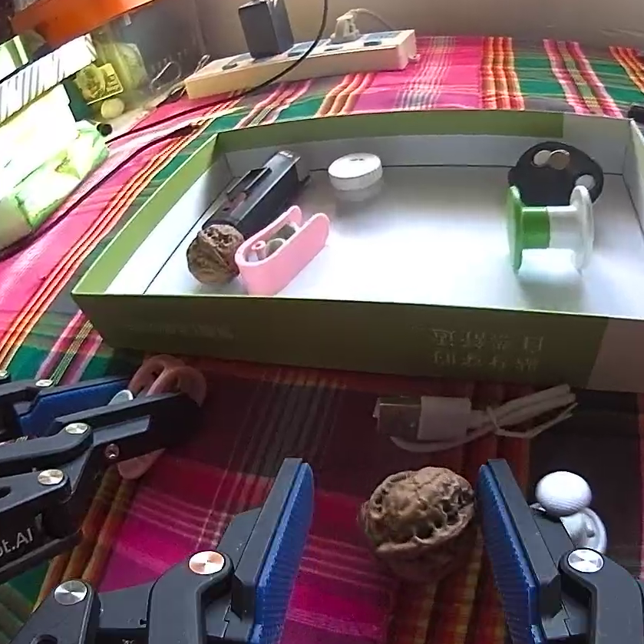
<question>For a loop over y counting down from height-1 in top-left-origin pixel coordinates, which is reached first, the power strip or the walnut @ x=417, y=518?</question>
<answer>the walnut</answer>
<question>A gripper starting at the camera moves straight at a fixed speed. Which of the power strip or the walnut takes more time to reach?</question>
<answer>the power strip</answer>
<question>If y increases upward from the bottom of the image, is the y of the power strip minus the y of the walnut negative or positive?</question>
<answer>positive</answer>
